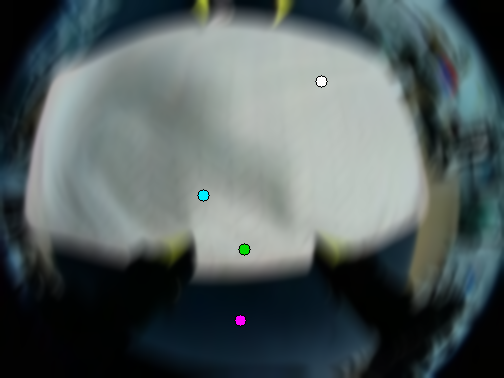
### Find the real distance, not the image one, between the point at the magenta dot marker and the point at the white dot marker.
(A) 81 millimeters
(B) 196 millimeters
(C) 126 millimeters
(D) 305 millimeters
D

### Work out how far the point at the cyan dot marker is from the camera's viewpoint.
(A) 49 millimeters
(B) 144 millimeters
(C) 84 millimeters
B

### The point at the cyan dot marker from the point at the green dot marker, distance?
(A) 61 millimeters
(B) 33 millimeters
A

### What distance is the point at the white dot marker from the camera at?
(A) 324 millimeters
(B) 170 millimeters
B

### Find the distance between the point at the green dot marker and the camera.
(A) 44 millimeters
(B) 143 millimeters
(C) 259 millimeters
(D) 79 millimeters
B

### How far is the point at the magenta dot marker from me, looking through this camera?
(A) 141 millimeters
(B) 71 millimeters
A

